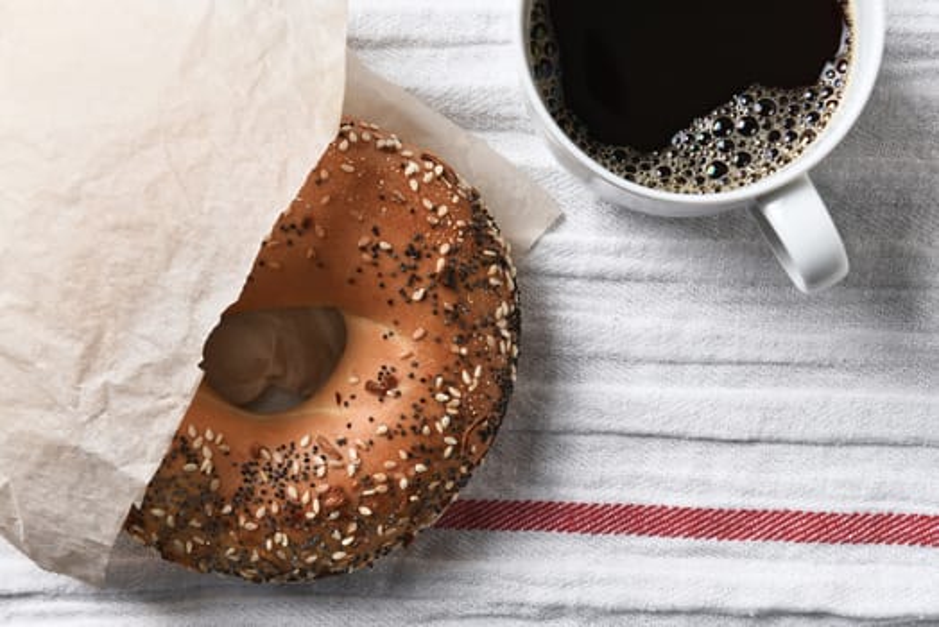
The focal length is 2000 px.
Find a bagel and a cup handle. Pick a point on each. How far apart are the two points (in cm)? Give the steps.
Bagel: at (373, 389), depth ~ 48.4 cm
Cup handle: at (803, 235), depth ~ 45.5 cm
Offset across the image ~ 10.6 cm
Depth offset = 48.4 - 45.5 = 2.9 cm
Straight-line distance = sqrt(offset across the image**2 + depth offset**2) = sqrt(10.6**2 + 2.9**2) = 11.0 cm
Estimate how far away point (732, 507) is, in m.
0.53
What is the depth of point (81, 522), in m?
0.46
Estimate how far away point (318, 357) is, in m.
0.51
